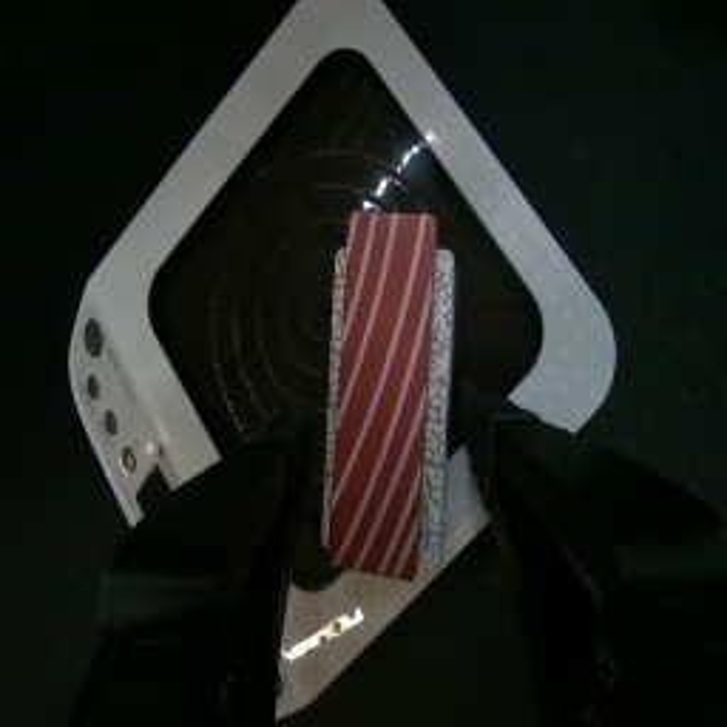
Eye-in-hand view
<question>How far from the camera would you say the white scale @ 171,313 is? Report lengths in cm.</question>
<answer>about 17.3cm</answer>
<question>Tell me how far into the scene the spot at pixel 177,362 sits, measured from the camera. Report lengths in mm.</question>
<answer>about 172mm</answer>
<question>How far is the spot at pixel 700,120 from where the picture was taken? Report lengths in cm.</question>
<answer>about 16.5cm</answer>
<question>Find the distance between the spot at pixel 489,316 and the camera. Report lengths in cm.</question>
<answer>about 15.6cm</answer>
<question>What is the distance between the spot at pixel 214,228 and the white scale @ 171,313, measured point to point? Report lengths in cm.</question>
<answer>about 3.0cm</answer>
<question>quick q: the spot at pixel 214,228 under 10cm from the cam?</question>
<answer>no</answer>
